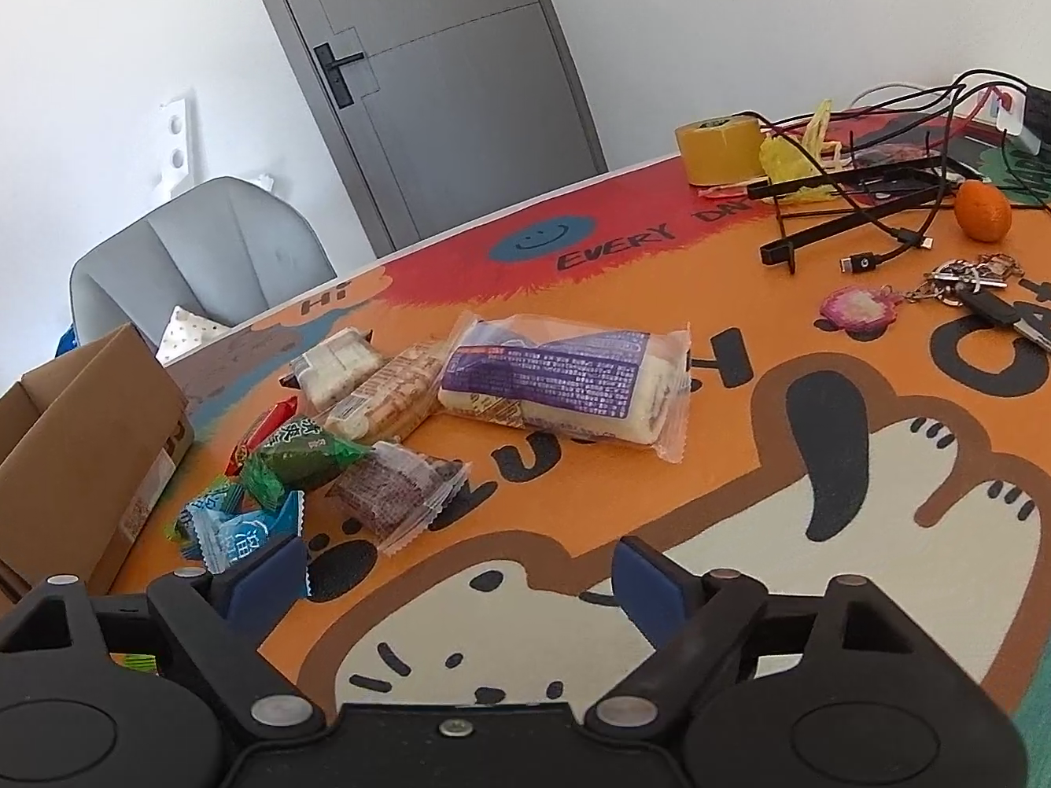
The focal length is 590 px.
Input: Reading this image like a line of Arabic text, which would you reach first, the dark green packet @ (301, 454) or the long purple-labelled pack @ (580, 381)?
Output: The long purple-labelled pack
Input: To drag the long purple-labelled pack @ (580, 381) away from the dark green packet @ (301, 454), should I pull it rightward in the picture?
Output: Yes
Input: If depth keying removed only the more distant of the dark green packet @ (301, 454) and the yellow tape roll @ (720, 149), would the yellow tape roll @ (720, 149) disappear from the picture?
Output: Yes
